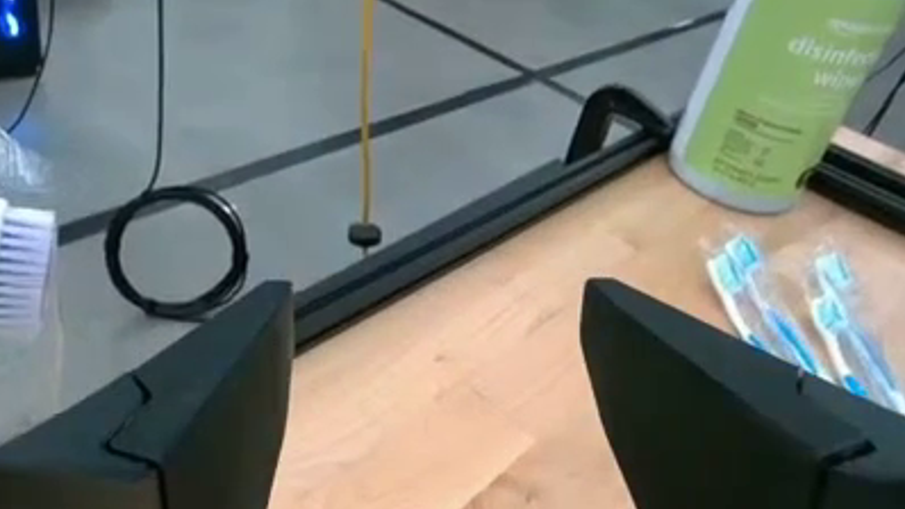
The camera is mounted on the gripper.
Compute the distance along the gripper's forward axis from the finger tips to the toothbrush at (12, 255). approx. 0.047 m
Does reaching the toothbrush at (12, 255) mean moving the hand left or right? left
